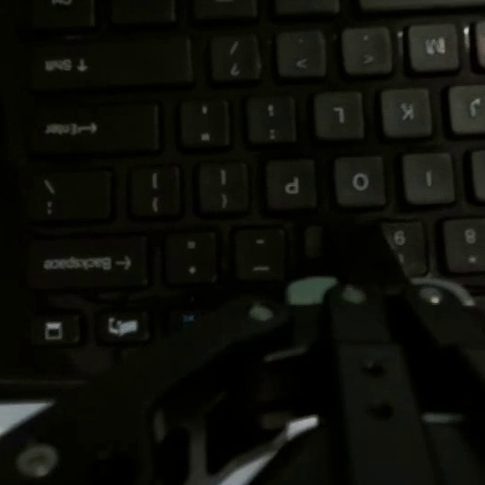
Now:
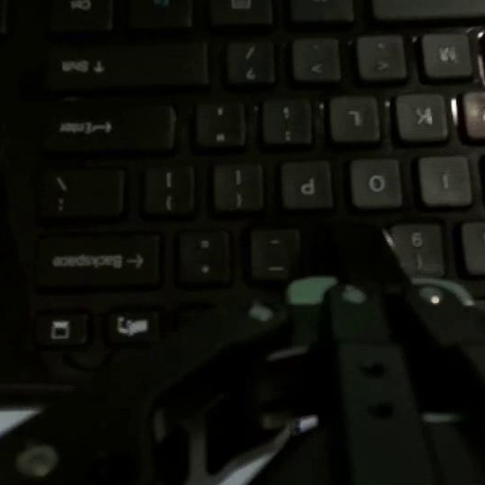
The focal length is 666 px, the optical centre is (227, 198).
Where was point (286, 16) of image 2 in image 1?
[271, 8]
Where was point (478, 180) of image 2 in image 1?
[461, 176]
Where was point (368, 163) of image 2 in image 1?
[352, 161]
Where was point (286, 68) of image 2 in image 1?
[271, 64]
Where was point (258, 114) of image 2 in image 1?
[242, 112]
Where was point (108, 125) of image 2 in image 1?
[93, 126]
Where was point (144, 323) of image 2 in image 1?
[134, 324]
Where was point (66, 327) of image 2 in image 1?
[59, 328]
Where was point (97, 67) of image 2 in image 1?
[80, 66]
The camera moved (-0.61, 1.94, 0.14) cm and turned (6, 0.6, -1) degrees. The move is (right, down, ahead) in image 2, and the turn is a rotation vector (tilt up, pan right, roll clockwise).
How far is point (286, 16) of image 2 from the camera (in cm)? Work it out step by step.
In image 1: (271, 8)
Lens distortion: small
Without the rotation = (271, 8) rotated by (-6, -0.6, 1) degrees = (266, 82)
Parallax in y = 82 - 16 = 66 px
Pixels from centre = 82 - 198 = -116 px
Depth = (focal length · move down - pixels from centre · move ahead) / parallax = (666 · 1.94 - (-116) · 0.14) / 66 = (1292.04 - (-16.24)) / 66 = 1308.28 / 66 = 19.8 cm
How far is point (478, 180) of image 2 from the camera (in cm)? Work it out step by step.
In image 1: (461, 176)
Lens distortion: small
Without the rotation = (461, 176) rotated by (-6, -0.6, 1) degrees = (453, 250)
Parallax in y = 250 - 180 = 70 px
Pixels from centre = 250 - 198 = 52 px
Depth = (focal length · move down - pixels from centre · move ahead) / parallax = (666 · 1.94 - 52 · 0.14) / 70 = (1292.04 - 7.28) / 70 = 1284.76 / 70 = 18.4 cm
